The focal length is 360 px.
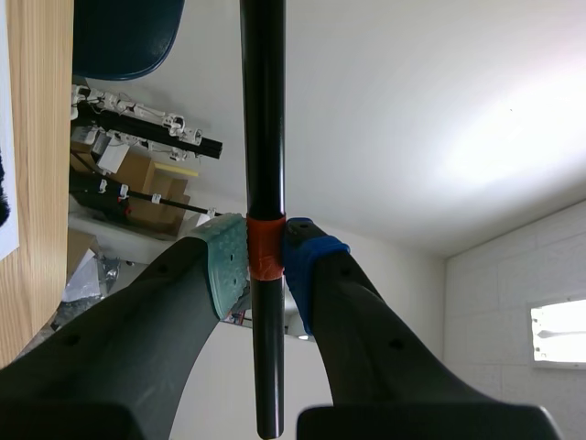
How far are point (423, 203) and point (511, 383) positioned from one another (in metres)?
1.078

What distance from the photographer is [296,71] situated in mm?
1392

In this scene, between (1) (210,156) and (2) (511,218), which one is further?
(2) (511,218)

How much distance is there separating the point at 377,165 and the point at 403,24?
2.652ft

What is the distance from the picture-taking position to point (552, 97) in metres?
1.271

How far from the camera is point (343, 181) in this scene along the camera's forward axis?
206.7 centimetres

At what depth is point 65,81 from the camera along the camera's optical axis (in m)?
0.377

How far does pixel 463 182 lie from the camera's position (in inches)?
72.75

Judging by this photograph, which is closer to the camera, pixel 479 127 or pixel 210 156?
pixel 479 127

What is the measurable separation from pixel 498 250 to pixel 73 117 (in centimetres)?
246.3

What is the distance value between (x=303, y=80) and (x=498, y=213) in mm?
1395

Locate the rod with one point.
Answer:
(263,137)

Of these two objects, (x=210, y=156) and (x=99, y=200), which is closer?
(x=210, y=156)

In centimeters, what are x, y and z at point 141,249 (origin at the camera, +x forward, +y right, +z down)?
(215.5, -95.0, 19.1)

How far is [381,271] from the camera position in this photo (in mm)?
2696

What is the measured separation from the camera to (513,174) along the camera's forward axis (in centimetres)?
170.6

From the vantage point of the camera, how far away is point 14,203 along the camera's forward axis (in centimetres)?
22.2

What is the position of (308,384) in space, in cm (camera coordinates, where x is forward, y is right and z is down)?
(236.0, 6.2, 110.1)
